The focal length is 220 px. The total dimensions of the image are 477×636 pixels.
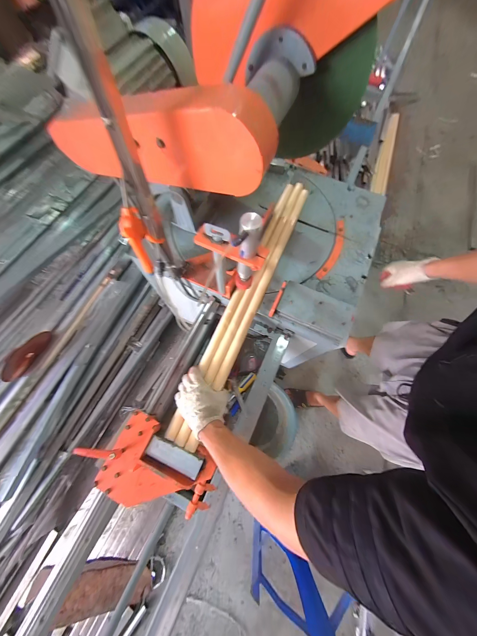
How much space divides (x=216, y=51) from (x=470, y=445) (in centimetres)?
138.6

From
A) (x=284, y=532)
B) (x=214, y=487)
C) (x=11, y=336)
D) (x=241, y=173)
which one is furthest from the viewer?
(x=11, y=336)

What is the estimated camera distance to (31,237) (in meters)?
1.364

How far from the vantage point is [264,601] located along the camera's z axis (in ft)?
3.212

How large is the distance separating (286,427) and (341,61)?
4.113 feet

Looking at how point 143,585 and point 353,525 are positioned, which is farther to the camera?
point 143,585

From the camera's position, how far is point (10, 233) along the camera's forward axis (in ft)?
4.323

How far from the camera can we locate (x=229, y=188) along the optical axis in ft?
1.373

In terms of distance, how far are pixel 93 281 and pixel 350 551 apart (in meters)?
1.592

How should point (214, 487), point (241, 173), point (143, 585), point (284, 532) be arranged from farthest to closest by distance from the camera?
point (143, 585) → point (214, 487) → point (241, 173) → point (284, 532)

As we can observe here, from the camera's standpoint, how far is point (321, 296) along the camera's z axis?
63.8 centimetres

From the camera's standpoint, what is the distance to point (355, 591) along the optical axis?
0.171 meters

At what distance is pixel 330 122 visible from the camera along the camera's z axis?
49.0 cm

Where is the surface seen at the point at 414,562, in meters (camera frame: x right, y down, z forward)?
(0.120, 0.167, 0.148)

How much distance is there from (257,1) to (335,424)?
1393 millimetres

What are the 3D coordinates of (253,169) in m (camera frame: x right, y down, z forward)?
(0.026, -0.248, 0.362)

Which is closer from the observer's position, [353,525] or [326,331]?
[353,525]

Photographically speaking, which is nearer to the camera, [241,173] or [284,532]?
[284,532]

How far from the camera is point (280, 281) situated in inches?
26.56

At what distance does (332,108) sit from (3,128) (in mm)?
2190

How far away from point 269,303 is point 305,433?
82.8cm

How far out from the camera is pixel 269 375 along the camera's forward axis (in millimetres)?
654

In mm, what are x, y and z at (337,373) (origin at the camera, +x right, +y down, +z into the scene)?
(572, 319, 1246)
